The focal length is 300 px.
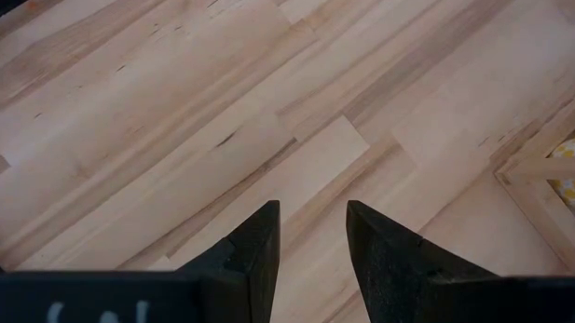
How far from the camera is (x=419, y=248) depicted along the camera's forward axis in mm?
69

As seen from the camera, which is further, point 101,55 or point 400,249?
point 101,55

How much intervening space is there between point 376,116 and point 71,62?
282 mm

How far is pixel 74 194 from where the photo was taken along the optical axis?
25.7 centimetres

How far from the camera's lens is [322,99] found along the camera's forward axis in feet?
0.950

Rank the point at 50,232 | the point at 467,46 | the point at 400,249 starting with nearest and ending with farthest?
1. the point at 400,249
2. the point at 50,232
3. the point at 467,46

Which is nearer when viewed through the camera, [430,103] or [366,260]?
[366,260]

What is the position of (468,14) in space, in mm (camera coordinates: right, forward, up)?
(191, 316, 156)

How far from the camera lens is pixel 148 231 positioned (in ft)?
0.857

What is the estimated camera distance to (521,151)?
30.2 centimetres

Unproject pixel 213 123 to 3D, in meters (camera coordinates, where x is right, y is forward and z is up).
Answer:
(-0.067, 0.276, 0.035)

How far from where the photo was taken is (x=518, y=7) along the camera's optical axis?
1.062ft

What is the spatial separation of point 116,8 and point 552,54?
447mm

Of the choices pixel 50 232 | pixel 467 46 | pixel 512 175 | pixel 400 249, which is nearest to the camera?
pixel 400 249

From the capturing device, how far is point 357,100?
29.4cm

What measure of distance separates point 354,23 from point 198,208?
23.3cm

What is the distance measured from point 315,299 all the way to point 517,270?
0.687 feet

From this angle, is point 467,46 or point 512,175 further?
point 467,46

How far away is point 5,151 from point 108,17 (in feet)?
0.474

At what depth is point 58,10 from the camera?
268mm

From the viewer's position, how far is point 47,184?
0.836 feet

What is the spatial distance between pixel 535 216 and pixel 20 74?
0.497 m

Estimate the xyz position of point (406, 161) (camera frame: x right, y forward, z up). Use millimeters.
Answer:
(117, 294, 0)
